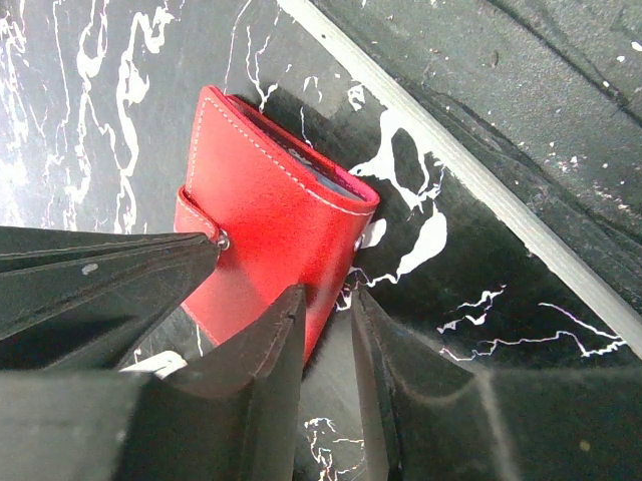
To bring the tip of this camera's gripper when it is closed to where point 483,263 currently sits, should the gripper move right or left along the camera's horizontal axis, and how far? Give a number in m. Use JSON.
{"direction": "right", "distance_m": 0.042}

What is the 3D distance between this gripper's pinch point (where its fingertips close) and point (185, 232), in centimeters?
5.8

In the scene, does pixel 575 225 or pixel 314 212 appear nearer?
pixel 575 225

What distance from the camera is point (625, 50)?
86 millimetres

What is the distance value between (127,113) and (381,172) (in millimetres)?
150

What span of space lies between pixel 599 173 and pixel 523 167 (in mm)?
17

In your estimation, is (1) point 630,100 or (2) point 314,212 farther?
(2) point 314,212

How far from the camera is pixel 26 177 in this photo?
13.94 inches

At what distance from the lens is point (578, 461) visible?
1.12 inches

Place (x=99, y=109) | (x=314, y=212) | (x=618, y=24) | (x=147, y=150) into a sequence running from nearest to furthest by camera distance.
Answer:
(x=618, y=24) < (x=314, y=212) < (x=147, y=150) < (x=99, y=109)

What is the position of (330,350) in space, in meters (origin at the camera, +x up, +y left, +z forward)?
(-0.044, -0.004, 0.172)

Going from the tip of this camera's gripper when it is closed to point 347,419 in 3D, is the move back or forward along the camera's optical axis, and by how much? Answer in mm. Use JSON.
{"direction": "forward", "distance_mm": 28}

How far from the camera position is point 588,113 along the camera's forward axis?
9.9cm

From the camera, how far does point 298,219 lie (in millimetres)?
136

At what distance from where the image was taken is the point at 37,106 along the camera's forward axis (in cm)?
29.2

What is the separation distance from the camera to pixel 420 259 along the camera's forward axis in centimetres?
13.0

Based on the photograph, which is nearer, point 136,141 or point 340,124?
point 340,124

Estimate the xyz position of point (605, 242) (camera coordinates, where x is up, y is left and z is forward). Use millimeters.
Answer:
(0, -70, 103)

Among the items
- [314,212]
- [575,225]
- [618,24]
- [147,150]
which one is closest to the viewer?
[618,24]

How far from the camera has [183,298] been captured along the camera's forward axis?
0.161 m

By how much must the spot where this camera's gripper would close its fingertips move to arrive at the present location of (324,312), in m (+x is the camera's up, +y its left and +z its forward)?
(-0.006, 0.001, 0.003)

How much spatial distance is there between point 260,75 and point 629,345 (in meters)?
0.134

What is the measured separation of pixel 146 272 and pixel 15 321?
4.0cm

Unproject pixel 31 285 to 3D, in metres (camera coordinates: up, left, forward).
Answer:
(-0.012, 0.079, 0.119)

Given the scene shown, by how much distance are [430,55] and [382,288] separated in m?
0.072

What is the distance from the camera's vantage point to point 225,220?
16.1 cm

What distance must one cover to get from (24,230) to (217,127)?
0.069 m
